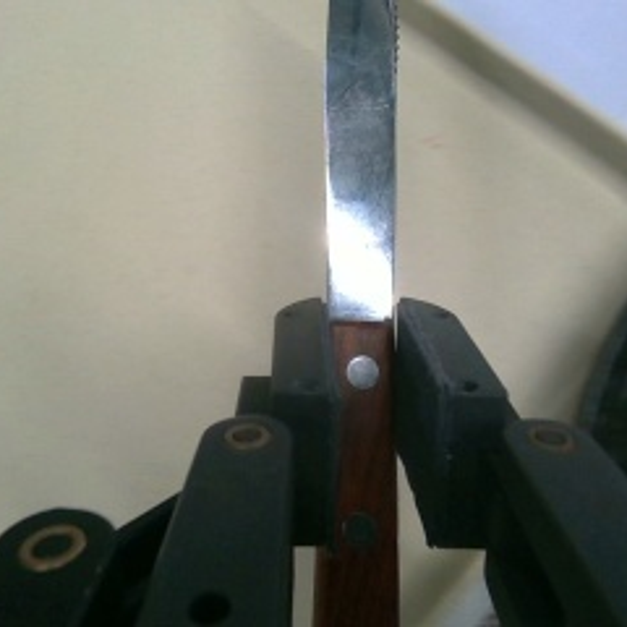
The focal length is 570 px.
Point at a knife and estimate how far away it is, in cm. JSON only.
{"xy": [356, 562], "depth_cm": 8.8}
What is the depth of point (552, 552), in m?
0.06
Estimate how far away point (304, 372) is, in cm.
8.0
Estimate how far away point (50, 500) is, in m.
0.15
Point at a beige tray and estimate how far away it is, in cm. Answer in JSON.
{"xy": [40, 163], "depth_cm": 17.6}
